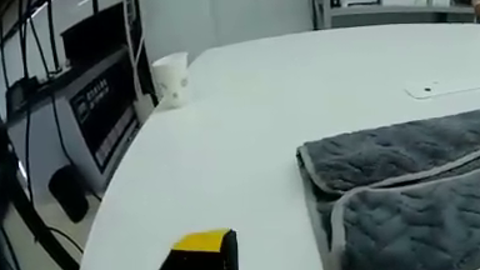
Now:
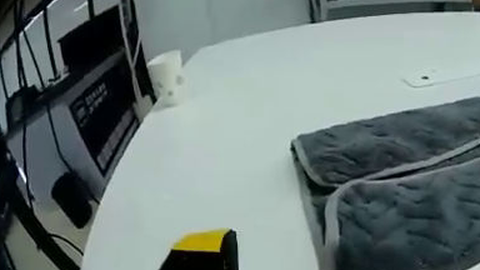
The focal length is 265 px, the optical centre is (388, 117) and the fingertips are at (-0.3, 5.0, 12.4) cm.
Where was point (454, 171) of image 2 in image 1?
[454, 182]
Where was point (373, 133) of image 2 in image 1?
[377, 142]
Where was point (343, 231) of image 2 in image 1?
[348, 237]
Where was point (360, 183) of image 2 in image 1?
[364, 191]
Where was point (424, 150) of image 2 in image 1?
[426, 161]
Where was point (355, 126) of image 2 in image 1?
[360, 136]
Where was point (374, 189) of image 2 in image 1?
[378, 197]
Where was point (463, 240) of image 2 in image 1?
[462, 247]
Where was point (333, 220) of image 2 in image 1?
[339, 226]
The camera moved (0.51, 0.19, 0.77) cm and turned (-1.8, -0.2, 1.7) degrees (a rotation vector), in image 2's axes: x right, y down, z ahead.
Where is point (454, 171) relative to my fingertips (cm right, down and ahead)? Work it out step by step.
Match in image 1: (454, 182)
Lens distortion: small
Corrected for the turn = (454, 182) rotated by (1.8, 0.2, -1.7) degrees = (456, 171)
Parallax in x = 456 - 454 = 2 px, too small to triangulate
Depth by eye ≈ 21.7 cm
Right of the camera ≈ 5.6 cm
Down from the camera ≈ 4.7 cm
From the fingertips = (right, down, depth) - fingertips = (5.6, 4.7, 21.7) - (-0.3, 5.0, 12.4) = (5.9, -0.3, 9.3) cm
Between the fingers? no
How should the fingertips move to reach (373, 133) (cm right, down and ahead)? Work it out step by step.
Match in image 1: (377, 142)
Lens distortion: small
Corrected for the turn = (377, 142) rotated by (1.8, 0.2, -1.7) degrees = (379, 134)
Parallax in x = 379 - 373 = 6 px, too small to triangulate
Depth by eye ≈ 24.9 cm
Right of the camera = (x - centre x) * depth / focal length = (373 - 388) * 24.9 / 265 = -1.4 cm
Down from the camera = (y - centre y) * depth / focal length = (133 - 117) * 24.9 / 265 = 1.5 cm
From the fingertips = (right, down, depth) - fingertips = (-1.4, 1.5, 24.9) - (-0.3, 5.0, 12.4) = (-1.1, -3.5, 12.5) cm
Between the fingers? no
